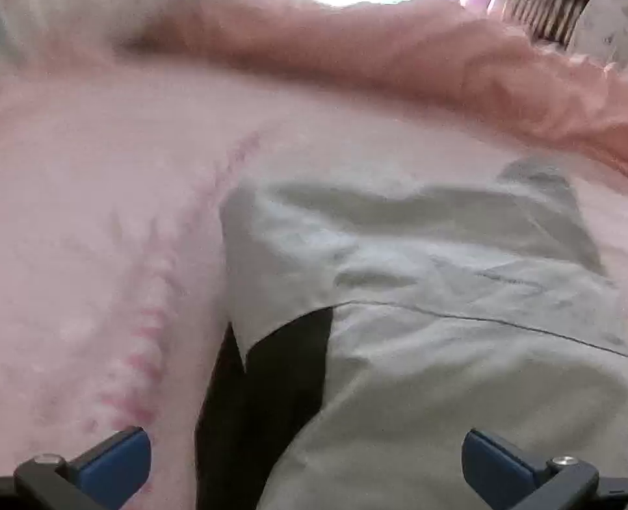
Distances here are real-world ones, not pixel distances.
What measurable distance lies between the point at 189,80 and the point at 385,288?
1.551ft

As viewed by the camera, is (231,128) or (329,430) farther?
(231,128)

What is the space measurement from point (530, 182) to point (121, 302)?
1.103 ft

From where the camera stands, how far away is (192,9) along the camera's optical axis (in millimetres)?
663

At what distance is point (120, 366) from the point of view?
0.246m

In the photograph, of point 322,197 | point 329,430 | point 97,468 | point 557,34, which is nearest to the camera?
point 97,468

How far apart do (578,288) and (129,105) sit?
45.9 centimetres

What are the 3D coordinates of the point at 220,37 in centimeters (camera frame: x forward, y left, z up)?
(67.6, 13.7, 33.1)

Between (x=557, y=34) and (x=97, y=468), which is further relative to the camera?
(x=557, y=34)

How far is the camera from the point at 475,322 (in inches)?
8.57

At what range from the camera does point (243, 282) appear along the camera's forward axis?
0.772 feet

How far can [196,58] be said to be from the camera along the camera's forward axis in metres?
0.674

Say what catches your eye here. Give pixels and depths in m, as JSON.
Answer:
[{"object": "pink bedsheet", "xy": [7, 280], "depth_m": 0.261}, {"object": "rumpled salmon duvet", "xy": [527, 73], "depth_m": 0.775}, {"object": "pale grey garment", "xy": [436, 345], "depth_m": 0.197}]

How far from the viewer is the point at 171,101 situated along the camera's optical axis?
51.9 centimetres

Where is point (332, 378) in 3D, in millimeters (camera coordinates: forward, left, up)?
(181, -7, -47)

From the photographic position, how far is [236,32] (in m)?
0.675

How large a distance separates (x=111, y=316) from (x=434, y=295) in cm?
18.2

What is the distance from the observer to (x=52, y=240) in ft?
0.995
